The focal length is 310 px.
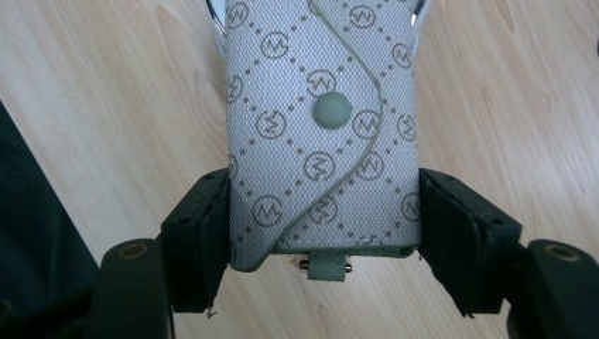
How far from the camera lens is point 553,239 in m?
0.297

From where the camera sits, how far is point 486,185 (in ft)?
0.930

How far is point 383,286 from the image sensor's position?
26.8 cm

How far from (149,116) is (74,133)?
5.4cm

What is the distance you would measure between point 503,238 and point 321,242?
0.134 feet

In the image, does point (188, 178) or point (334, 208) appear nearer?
point (334, 208)

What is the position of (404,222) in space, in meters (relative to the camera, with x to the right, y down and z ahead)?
(0.029, 0.014, 0.083)

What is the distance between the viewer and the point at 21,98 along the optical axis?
0.219 metres

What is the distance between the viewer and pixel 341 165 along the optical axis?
3.23 inches

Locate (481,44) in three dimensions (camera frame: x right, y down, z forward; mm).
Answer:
(167, -114, 280)

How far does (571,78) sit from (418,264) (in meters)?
0.236

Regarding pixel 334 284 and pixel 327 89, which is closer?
pixel 327 89

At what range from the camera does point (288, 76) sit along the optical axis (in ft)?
0.279

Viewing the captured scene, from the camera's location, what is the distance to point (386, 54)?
89mm

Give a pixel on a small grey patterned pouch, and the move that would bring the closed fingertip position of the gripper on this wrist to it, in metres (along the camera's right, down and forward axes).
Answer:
[321, 134], offset (-0.003, -0.016, -0.029)

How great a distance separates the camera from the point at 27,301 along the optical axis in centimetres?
26.3

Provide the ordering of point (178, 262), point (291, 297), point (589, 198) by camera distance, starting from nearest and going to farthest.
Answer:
1. point (178, 262)
2. point (291, 297)
3. point (589, 198)

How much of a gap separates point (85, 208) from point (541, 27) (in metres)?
0.428
